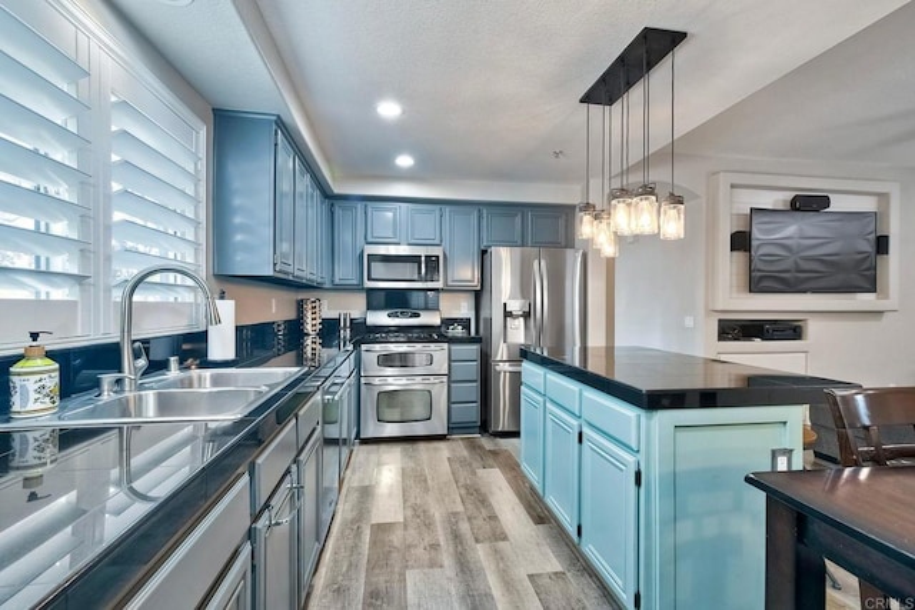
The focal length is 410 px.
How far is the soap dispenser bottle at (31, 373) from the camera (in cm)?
103.8
